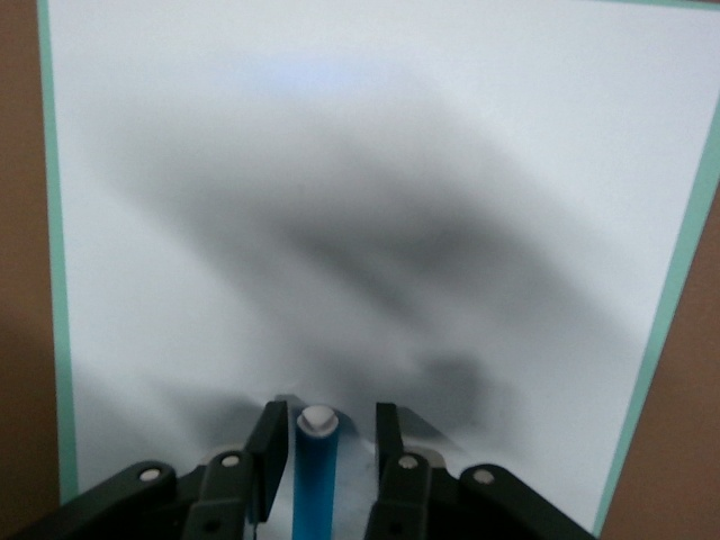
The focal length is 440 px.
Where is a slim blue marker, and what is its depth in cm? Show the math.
Location: (316, 478)
Endpoints: (295, 472), (335, 473)
Size in the image = √((335 - 295)² + (473 - 472)²) = 40 px
Real size ≈ 1.5 cm
Distance = focal length × real size / size in the image = 440 × 1.5 / 40 = 16.5 cm
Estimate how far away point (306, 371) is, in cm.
16.2
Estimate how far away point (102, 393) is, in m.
0.172
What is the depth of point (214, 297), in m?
0.158
